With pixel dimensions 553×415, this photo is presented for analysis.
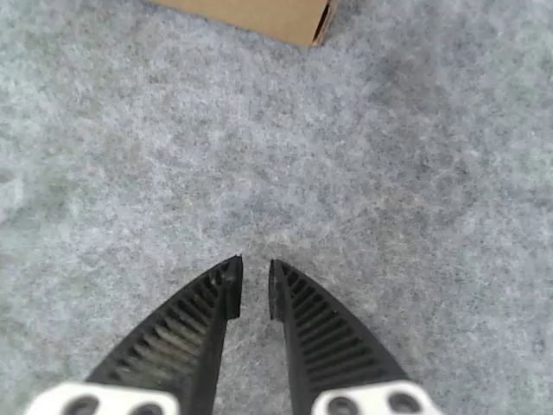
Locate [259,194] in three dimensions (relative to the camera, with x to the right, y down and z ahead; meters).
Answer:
(-0.009, -0.005, 0.140)

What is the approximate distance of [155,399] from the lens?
7.0 centimetres

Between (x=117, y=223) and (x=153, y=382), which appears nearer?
(x=153, y=382)

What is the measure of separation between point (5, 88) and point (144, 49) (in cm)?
5.0

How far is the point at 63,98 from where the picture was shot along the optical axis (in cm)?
13.7

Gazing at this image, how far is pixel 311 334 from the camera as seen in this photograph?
0.10m

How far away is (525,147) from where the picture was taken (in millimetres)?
152

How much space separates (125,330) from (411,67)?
141mm

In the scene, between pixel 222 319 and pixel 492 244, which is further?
pixel 492 244

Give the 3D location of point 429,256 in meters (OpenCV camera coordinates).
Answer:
(0.053, 0.018, 0.144)

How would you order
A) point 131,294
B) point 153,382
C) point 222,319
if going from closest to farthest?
1. point 153,382
2. point 222,319
3. point 131,294

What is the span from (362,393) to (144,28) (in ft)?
0.45

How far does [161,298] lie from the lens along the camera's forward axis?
134 mm

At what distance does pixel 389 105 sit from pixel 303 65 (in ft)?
0.12

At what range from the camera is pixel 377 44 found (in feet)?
0.49

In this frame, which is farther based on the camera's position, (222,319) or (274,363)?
(274,363)

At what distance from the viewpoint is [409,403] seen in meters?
0.07

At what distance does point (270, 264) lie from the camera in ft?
0.44

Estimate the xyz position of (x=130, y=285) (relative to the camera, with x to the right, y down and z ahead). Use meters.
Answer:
(-0.053, 0.027, 0.134)

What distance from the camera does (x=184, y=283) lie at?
13.5 centimetres

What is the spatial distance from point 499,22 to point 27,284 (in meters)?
0.20

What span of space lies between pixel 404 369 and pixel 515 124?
0.10m

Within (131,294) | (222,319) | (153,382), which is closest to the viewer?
(153,382)
